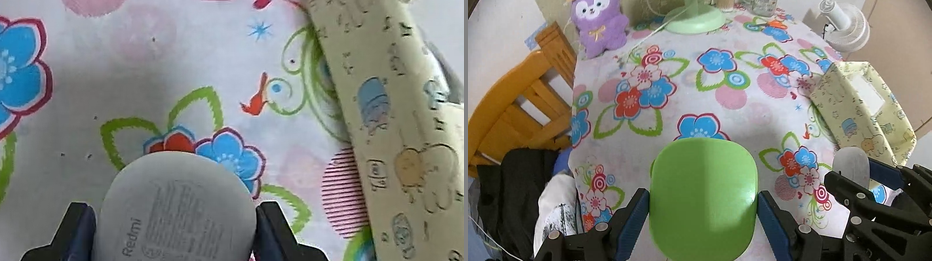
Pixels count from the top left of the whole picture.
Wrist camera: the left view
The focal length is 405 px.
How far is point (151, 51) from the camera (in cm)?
26.6
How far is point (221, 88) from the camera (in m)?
0.255
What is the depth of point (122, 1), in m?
0.281
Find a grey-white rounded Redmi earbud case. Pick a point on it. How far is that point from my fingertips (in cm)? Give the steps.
Where the fingertips would meet: at (176, 222), depth: about 12.9 cm
Grey-white rounded Redmi earbud case: at (174, 243), depth: about 10.3 cm
Ahead = object depth - fingertip depth = 10.3 - 12.9 = -2.6 cm
Right of the fingertips: about -0.1 cm
Down from the fingertips: about -0.1 cm
Distance = sqrt(ahead^2 + right^2 + down^2) = sqrt((-2.6)^2 + (-0.1)^2 + (-0.1)^2) = 2.6 cm
